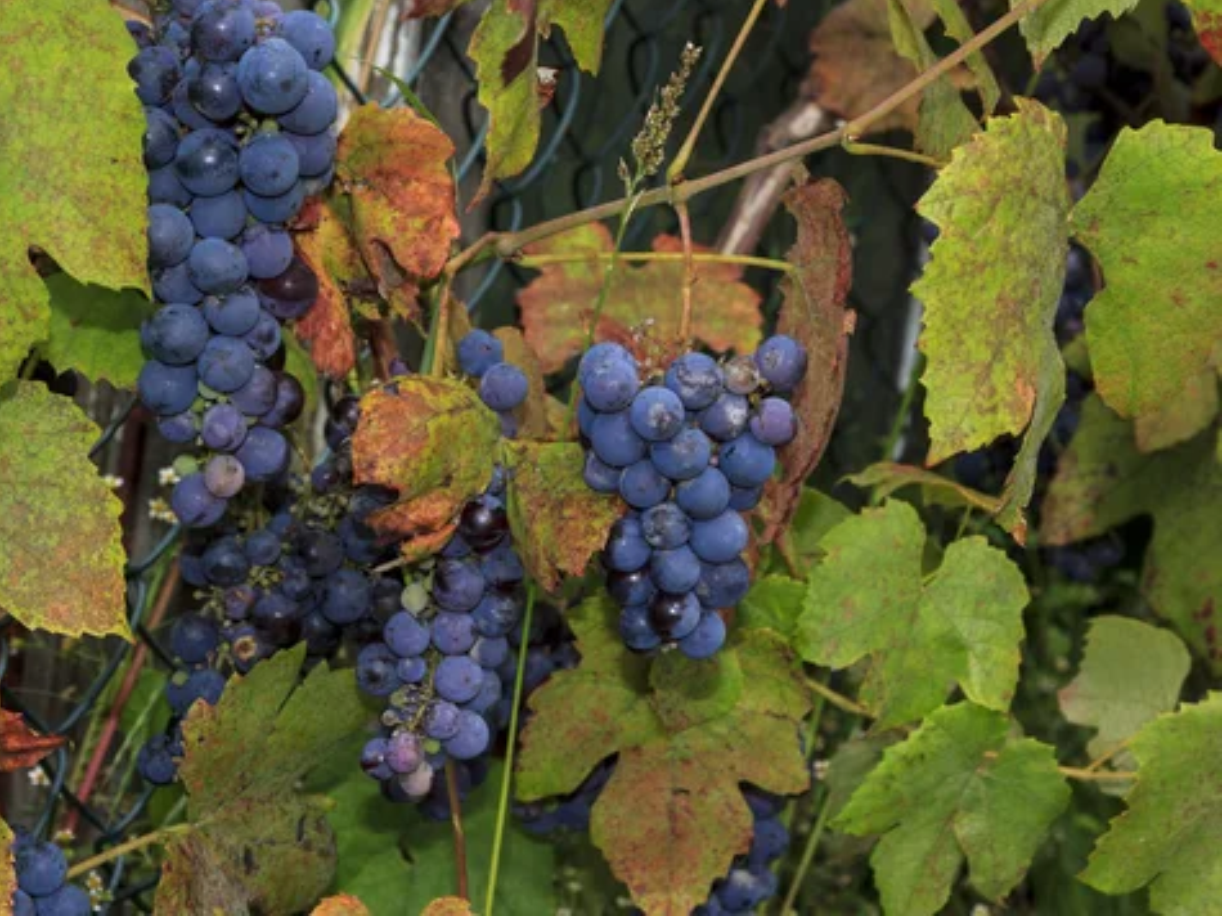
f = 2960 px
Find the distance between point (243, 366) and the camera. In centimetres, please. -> 80.7 cm.
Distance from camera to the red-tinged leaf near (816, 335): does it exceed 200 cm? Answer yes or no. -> No.
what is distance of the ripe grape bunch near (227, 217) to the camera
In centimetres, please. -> 79.7 cm.
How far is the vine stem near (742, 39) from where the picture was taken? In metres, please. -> 0.823 m.
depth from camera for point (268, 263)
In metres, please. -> 0.805 m.
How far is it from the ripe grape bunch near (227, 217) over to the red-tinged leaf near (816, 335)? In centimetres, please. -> 18.5 cm.
